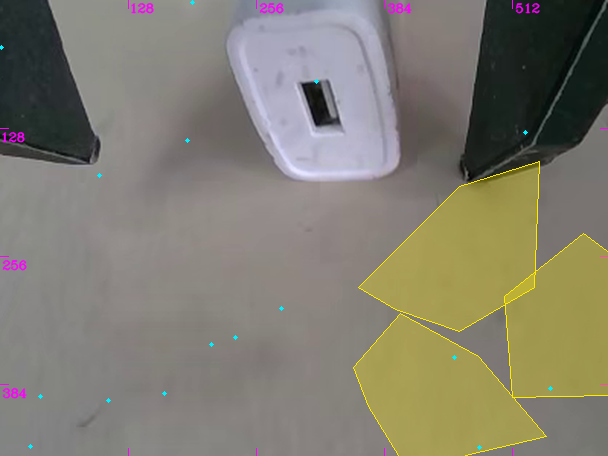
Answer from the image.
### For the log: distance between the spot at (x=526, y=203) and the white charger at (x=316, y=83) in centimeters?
4.0

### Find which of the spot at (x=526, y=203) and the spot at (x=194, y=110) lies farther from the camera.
spot at (x=194, y=110)

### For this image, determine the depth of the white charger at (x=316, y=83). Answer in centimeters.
9.6

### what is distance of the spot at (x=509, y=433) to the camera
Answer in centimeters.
8.1

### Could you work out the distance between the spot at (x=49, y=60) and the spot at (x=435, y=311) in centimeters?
7.1

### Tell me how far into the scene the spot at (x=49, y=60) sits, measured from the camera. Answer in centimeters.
9.1

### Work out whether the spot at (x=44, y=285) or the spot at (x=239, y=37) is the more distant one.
spot at (x=44, y=285)

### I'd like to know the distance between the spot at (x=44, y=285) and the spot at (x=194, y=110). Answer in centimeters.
4.5

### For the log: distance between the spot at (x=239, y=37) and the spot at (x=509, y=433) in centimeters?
6.8

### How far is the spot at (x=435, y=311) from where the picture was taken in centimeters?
9.4

